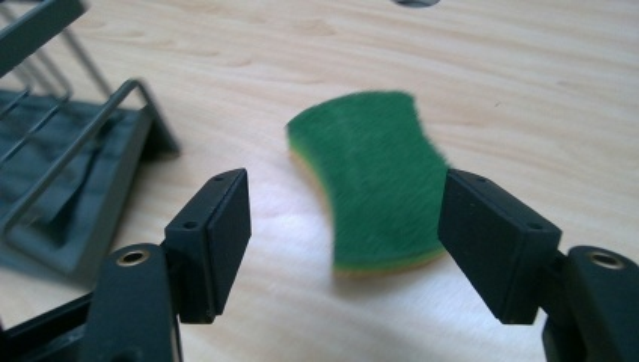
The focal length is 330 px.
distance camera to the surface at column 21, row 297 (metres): 0.16
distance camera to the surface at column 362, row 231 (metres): 0.14
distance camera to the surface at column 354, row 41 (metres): 0.27
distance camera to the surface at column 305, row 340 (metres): 0.14
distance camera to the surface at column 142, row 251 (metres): 0.07
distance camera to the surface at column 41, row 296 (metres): 0.16
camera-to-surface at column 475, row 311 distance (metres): 0.15
